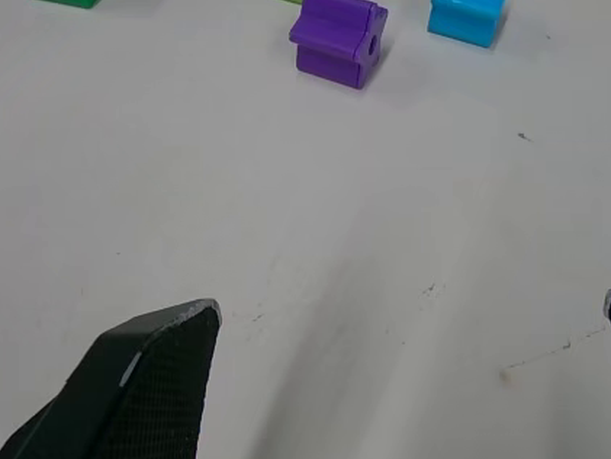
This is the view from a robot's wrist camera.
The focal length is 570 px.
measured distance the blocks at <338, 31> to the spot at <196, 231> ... 9.8cm
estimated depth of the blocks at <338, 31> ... 22.9cm
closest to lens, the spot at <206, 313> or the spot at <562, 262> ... the spot at <206, 313>
